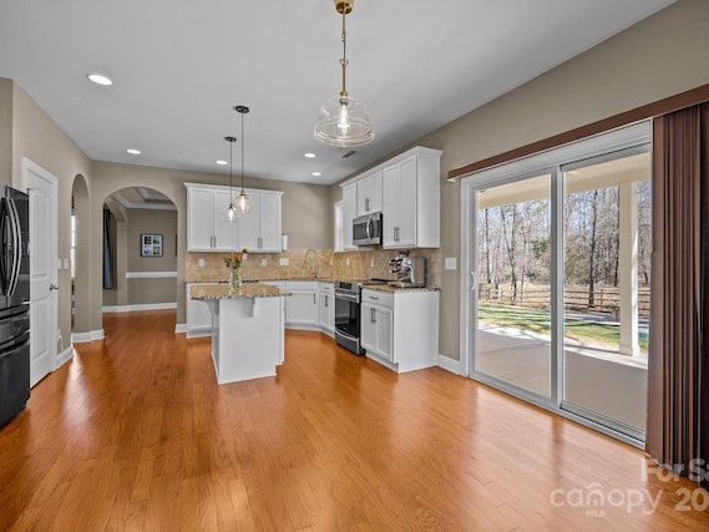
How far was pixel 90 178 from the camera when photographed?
548 cm

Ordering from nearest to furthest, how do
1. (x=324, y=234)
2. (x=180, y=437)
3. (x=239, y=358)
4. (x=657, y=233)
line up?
(x=657, y=233)
(x=180, y=437)
(x=239, y=358)
(x=324, y=234)

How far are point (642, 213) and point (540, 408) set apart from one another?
1.64 m

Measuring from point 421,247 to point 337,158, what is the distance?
2.19m

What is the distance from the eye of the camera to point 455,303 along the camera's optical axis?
3.79m

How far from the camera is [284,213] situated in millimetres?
6863

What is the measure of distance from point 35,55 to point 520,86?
375cm

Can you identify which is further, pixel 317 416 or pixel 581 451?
pixel 317 416

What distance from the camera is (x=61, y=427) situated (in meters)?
2.65

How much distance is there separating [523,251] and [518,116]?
115cm

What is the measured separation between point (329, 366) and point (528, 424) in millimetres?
2143

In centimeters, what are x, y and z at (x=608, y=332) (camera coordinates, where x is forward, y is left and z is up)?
(255, -185, -48)

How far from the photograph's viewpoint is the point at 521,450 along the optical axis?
223 cm

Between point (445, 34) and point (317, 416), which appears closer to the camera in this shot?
point (445, 34)

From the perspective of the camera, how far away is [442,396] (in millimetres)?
3138

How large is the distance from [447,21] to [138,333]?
6198mm

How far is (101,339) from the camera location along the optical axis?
558 centimetres

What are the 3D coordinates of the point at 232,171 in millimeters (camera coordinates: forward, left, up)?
(6191, 2030, 1586)

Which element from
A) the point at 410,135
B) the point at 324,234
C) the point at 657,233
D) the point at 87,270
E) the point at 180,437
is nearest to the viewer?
the point at 657,233

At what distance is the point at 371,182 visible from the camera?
473 cm

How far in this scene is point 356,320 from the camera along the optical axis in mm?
4570

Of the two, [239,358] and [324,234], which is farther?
[324,234]

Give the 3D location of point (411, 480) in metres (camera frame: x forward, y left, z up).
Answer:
(1.94, -0.31, -1.15)
